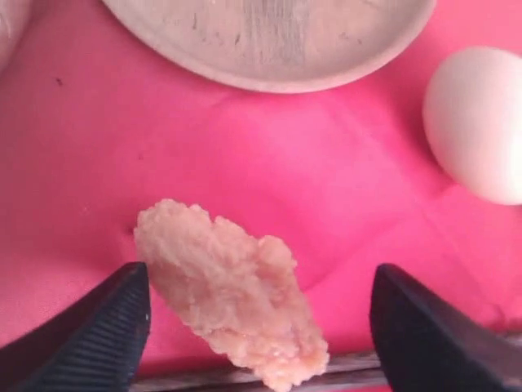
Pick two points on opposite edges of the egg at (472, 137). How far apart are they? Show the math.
Physical size ≈ 5.1 cm
Endpoints: (472, 47), (472, 191)
Size in pixels = 191 - 47 = 144 px
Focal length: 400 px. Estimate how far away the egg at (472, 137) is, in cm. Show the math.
Depth = focal length * physical size / size in pixels = 400 * 5.1 / 144 = 14.2 cm
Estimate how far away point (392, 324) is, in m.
0.104
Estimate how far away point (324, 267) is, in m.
0.145
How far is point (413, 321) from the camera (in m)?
0.092
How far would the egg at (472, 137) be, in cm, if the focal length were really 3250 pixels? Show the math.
Depth = focal length * physical size / size in pixels = 3250 * 5.1 / 144 = 115.1 cm
